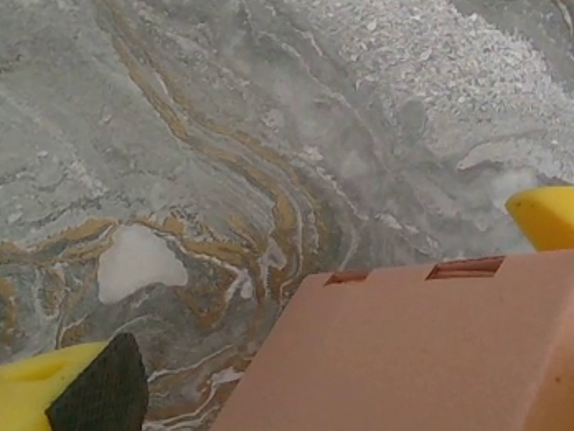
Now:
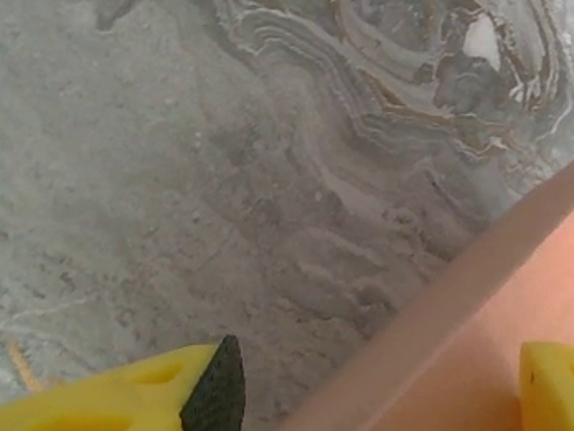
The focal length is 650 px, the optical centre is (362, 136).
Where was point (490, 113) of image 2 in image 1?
[196, 347]
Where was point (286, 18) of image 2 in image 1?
out of view
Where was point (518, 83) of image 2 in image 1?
[237, 273]
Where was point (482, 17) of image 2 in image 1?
[122, 232]
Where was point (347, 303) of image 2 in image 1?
out of view
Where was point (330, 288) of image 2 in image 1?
out of view
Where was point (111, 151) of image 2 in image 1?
out of view
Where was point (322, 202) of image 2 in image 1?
out of view
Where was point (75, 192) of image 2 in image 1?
out of view
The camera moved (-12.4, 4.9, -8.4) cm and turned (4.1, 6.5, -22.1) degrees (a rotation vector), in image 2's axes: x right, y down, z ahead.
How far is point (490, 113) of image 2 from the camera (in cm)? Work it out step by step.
In image 1: (196, 347)
Lens distortion: small
Without the rotation = (196, 347) rotated by (-4.1, -6.5, 22.1) degrees = (29, 310)
Disparity in x = 29 - 490 = -461 px
Pixels from centre = 29 - 362 = -333 px
Depth = (focal length * move right - pixels from centre * move ahead) / disparity = (650 * (-12.4) - (-333) * (-8.4)) / (-461) = (-8060 - 2797.2) / (-461) = -10857.2 / (-461) = 23.6 cm
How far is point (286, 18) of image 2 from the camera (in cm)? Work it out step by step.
In image 1: out of view, so can't triangulate
Estimated depth: about 17.4 cm
